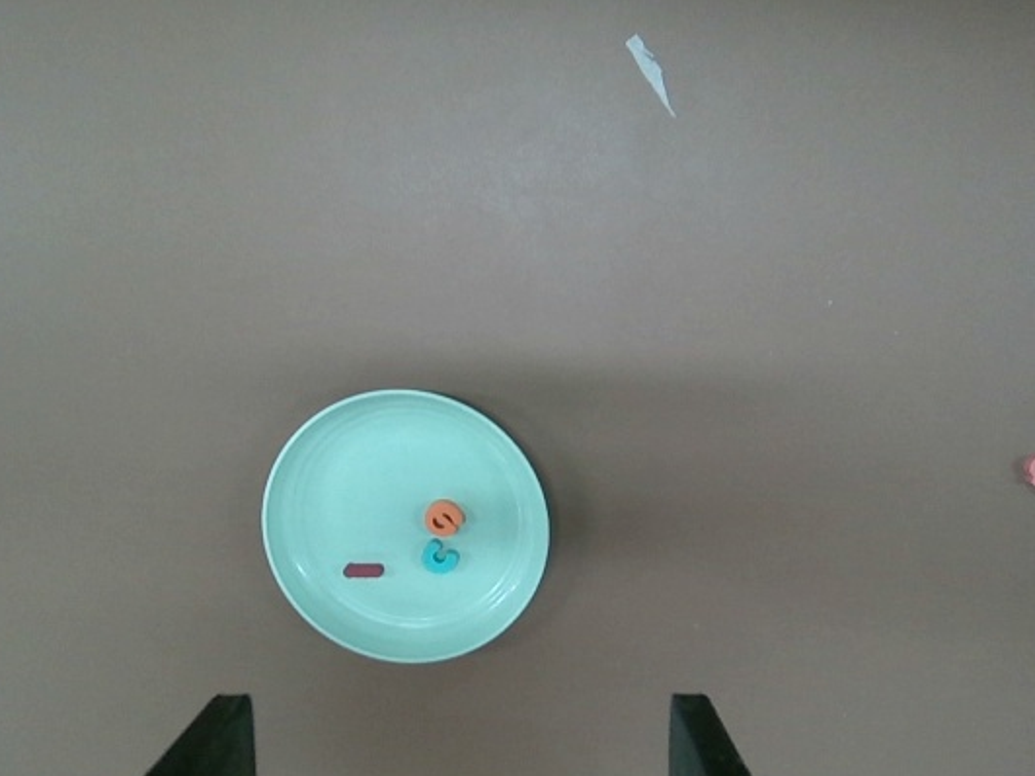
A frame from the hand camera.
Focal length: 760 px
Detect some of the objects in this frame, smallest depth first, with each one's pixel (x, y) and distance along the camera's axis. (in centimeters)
white paper scrap: [648, 63]; 46.9 cm
turquoise plate: [345, 498]; 53.3 cm

